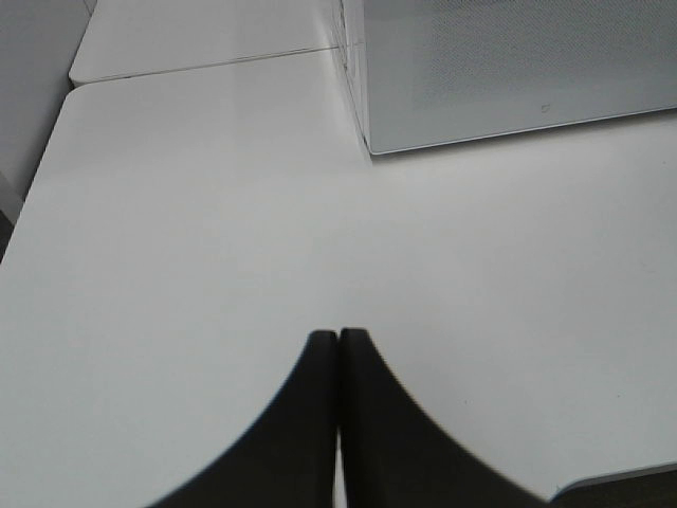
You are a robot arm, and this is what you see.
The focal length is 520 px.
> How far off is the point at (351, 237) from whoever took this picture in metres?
0.458 metres
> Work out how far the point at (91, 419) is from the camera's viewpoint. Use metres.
0.371 metres
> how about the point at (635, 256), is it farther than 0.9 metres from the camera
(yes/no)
no
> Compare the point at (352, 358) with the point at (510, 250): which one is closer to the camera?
the point at (352, 358)
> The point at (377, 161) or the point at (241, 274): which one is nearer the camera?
the point at (241, 274)
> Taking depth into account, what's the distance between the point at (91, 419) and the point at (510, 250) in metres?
0.341 metres
